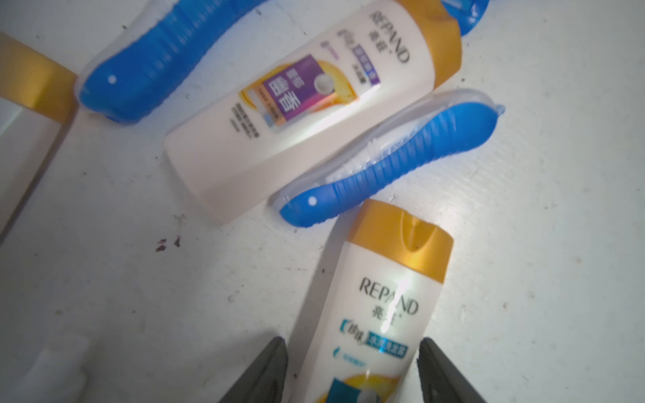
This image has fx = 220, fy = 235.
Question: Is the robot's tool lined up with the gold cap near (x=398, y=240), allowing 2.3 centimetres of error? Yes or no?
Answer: no

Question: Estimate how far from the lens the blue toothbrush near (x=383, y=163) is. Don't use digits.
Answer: nine centimetres

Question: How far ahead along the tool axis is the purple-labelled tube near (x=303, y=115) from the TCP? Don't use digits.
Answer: two centimetres

